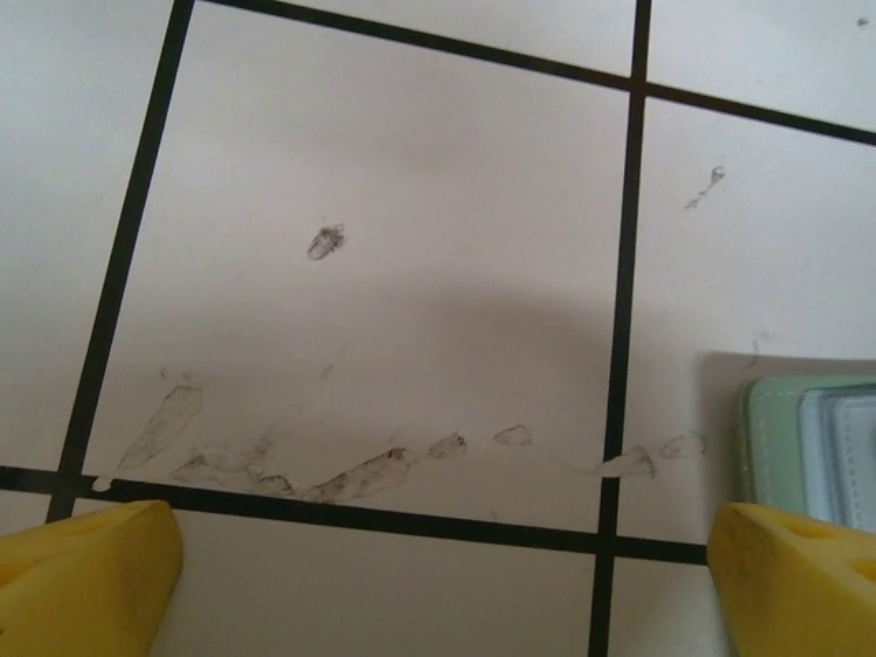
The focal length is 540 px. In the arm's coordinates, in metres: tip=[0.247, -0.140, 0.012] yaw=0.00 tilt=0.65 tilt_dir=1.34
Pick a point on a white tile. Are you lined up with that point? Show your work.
White tile: pixel (80, 60)
Where the gripper would land if lowered straight down: (436, 521)
Offset right in the picture: about -0.071 m
Offset up in the picture: about 0.089 m
Picture right, in the arm's axes = (cos(yaw), sin(yaw)) = (cos(0.00), sin(0.00)) = (1.000, 0.000)
Picture up, in the arm's axes = (-sin(yaw), cos(yaw)) = (0.000, 1.000)
Move = offset right * picture right + offset up * picture up = -0.071 * (1.000, 0.000) + 0.089 * (0.000, 1.000) = (-0.071, 0.089) m
Goal = tip + move = (0.247, -0.140) + (-0.071, 0.089) = (0.176, -0.051) m
Length of the move = sqrt((-0.071)^2 + 0.089^2) = 0.114 m
Lined up (within 0.02 m)? 0.114 >= 0.02, so no
